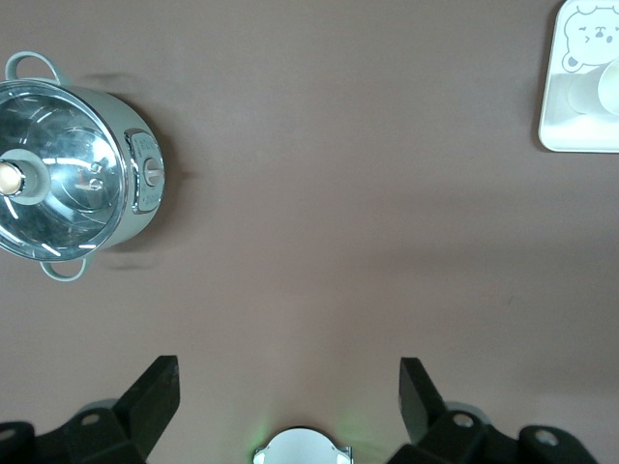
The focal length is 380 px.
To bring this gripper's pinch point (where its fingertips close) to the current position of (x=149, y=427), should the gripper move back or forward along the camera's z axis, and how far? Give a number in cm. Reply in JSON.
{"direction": "back", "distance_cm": 3.9}

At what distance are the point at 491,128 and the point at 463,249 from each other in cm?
20.0

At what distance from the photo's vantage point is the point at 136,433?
11.8 cm

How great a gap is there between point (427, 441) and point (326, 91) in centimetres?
56.2

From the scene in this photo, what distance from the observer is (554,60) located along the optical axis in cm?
55.4

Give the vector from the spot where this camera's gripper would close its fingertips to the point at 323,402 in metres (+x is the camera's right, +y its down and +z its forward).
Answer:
(0.031, 0.253, 0.542)

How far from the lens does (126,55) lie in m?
0.583

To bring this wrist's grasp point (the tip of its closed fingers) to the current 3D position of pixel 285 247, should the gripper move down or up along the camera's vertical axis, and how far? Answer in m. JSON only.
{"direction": "up", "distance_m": 0.042}

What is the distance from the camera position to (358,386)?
2.281 ft

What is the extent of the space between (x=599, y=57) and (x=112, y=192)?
75.1cm

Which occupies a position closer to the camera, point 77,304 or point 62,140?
point 62,140

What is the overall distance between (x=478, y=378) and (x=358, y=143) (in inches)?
18.75

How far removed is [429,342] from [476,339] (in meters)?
0.082

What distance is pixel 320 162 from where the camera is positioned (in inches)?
23.92

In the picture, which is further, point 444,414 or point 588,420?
point 588,420

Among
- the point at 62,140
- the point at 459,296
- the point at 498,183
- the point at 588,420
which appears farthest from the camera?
the point at 588,420

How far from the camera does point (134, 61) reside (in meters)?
0.585

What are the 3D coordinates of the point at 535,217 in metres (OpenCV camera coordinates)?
(0.366, -0.032, 0.612)

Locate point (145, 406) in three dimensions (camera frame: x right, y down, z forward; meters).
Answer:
(-0.055, 0.056, 0.122)

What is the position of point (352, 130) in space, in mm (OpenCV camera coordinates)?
(63, -167, 595)

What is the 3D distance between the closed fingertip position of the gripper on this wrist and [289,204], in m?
0.476

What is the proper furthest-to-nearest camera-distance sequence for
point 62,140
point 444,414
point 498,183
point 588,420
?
1. point 588,420
2. point 498,183
3. point 62,140
4. point 444,414

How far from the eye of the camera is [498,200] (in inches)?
23.96

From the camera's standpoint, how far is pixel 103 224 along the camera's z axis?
0.567 meters

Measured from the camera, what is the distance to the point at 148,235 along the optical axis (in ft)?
2.128

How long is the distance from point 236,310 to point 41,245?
0.316 meters
